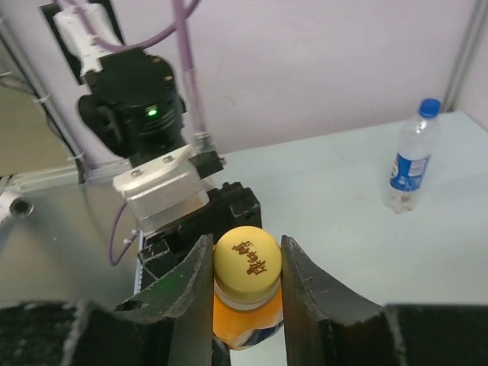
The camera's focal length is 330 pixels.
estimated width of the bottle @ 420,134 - 5.4 centimeters
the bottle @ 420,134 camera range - 54.2 centimeters
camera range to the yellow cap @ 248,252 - 13.3 centimeters
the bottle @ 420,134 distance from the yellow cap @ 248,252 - 51.3 centimeters
